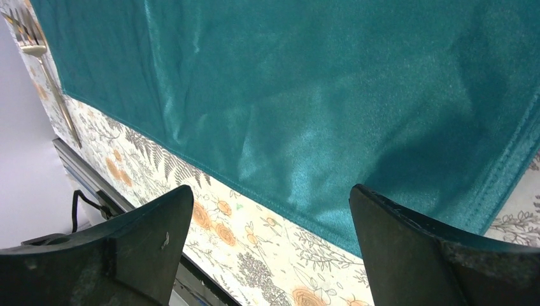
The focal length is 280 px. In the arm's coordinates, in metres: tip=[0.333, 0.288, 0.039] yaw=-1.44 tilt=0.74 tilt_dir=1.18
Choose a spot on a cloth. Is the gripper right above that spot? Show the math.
Cloth: pixel (312, 97)
Spot straight below the gripper: (304, 164)
Gap right in the picture ≈ 0.003 m
Gap up in the picture ≈ 0.044 m
Picture right, in the arm's axes = (cos(yaw), sin(yaw)) = (cos(-1.44), sin(-1.44)) = (0.130, -0.991)
Picture up, in the arm's axes = (-sin(yaw), cos(yaw)) = (0.991, 0.130)
Move = gap right × picture right + gap up × picture up = 0.003 × (0.130, -0.991) + 0.044 × (0.991, 0.130) = (0.044, 0.003) m
New position = tip + move = (0.333, 0.288) + (0.044, 0.003) = (0.377, 0.291) m
Distance to move = √(0.044² + 0.003²) = 0.044 m
Lined up (within 0.02 m)? 0.044 ≥ 0.02, so no
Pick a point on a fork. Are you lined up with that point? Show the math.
Fork: pixel (30, 41)
Spot straight below the gripper: (304, 164)
Gap right in the picture ≈ -0.438 m
Gap up in the picture ≈ 0.041 m
Picture right, in the arm's axes = (cos(yaw), sin(yaw)) = (cos(-1.44), sin(-1.44)) = (0.130, -0.991)
Picture up, in the arm's axes = (-sin(yaw), cos(yaw)) = (0.991, 0.130)
Move = gap right × picture right + gap up × picture up = -0.438 × (0.130, -0.991) + 0.041 × (0.991, 0.130) = (-0.016, 0.439) m
New position = tip + move = (0.333, 0.288) + (-0.016, 0.439) = (0.317, 0.727) m
Distance to move = √((-0.016)² + 0.439²) = 0.439 m
Lined up (within 0.02 m)? 0.439 ≥ 0.02, so no
